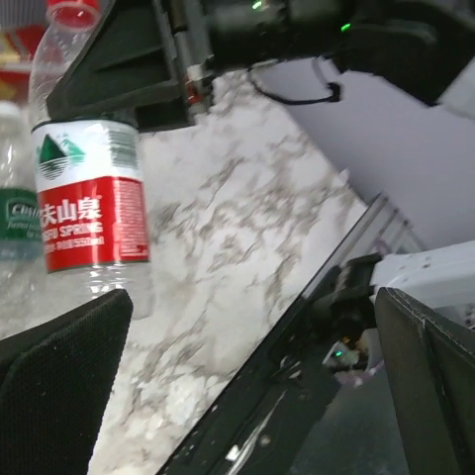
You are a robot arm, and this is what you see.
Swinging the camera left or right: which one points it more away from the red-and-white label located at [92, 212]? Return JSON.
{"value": "right"}
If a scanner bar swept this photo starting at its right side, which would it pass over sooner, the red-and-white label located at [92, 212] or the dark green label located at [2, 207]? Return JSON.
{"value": "the red-and-white label"}
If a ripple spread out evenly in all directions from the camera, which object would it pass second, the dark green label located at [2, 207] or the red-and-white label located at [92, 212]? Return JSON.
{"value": "the dark green label"}
